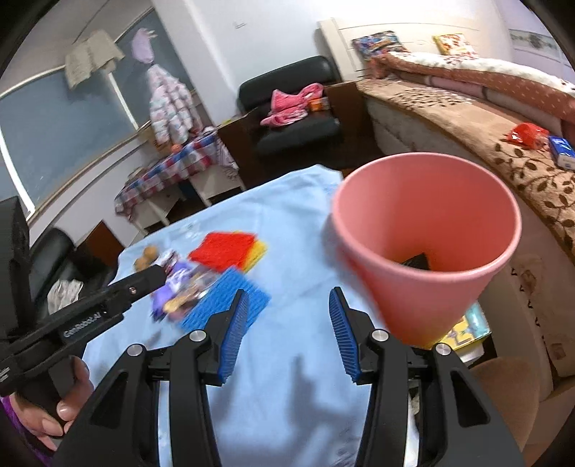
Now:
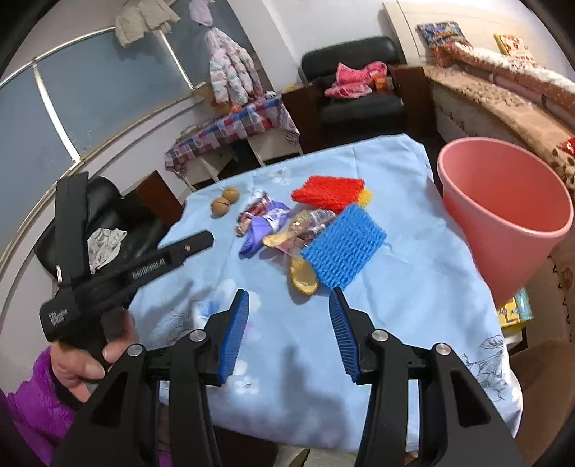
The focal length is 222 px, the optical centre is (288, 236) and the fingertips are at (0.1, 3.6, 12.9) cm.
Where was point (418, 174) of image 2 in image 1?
[318, 214]
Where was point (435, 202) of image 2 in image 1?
[331, 247]
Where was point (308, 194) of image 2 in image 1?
[201, 256]
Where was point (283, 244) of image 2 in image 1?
[176, 311]
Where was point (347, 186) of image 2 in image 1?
[236, 243]
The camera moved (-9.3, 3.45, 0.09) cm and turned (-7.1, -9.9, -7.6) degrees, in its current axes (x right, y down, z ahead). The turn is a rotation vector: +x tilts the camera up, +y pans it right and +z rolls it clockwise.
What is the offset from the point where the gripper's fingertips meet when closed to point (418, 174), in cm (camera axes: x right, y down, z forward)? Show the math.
Match in image 1: (318, 214)
Lens distortion: too large to triangulate
Estimated depth ≈ 27.3 cm
Right of the camera ≈ 18.8 cm
Down from the camera ≈ -9.1 cm
Offset = (right, down, depth) - fingertips = (18.8, -9.1, 27.3) - (0.1, 3.6, 12.9) = (18.7, -12.7, 14.4) cm
Between the fingers? no
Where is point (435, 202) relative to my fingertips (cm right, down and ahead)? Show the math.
Match in image 1: (331, 247)
Lens distortion: too large to triangulate
Estimated depth ≈ 22.6 cm
Right of the camera ≈ 18.0 cm
Down from the camera ≈ -4.3 cm
Offset = (right, down, depth) - fingertips = (18.0, -4.3, 22.6) - (0.1, 3.6, 12.9) = (17.9, -7.9, 9.7) cm
Between the fingers? no
